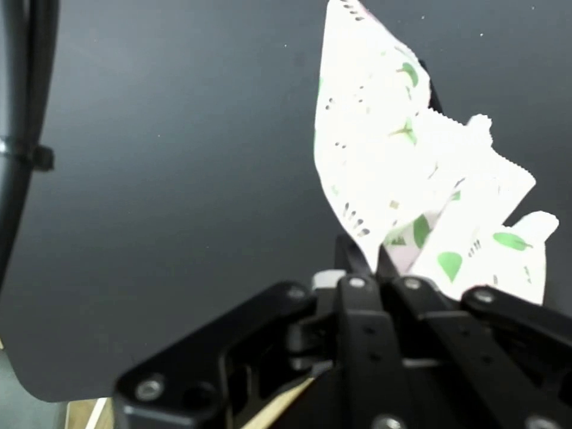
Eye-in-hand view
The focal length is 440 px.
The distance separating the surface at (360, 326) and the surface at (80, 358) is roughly 67.3 centimetres.
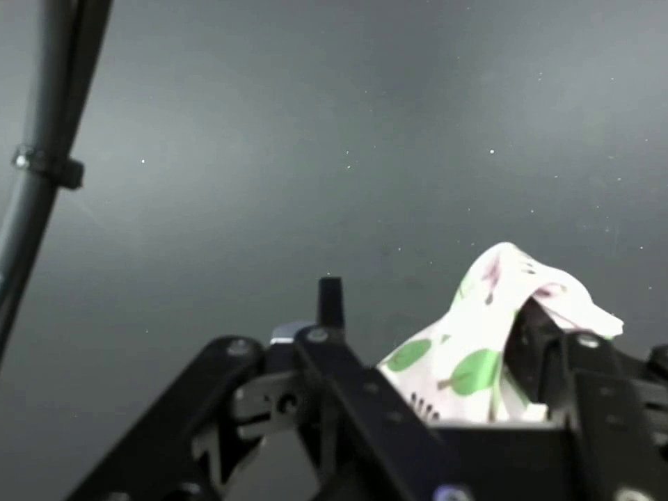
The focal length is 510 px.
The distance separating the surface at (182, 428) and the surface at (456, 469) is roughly 4.7 centimetres.
